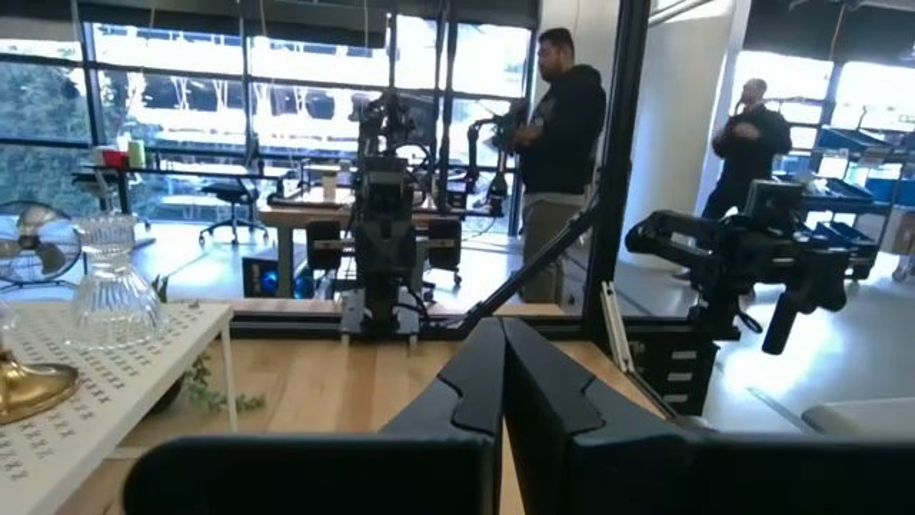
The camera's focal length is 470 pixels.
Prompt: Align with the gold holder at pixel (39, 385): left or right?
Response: left

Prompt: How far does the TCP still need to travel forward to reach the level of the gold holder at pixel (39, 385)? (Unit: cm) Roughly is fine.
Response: 13

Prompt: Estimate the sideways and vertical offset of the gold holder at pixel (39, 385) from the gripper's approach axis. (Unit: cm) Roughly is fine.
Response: left 26, down 11

